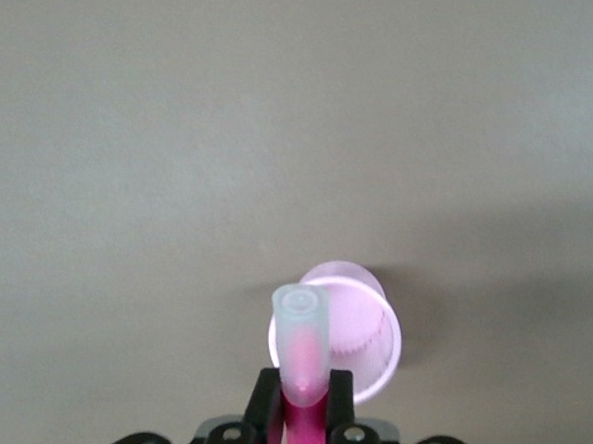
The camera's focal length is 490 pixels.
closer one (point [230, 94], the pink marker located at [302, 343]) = The pink marker located at [302, 343].
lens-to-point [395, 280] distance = 414 mm.
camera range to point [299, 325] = 137 mm.
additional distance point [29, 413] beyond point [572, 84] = 71 mm.
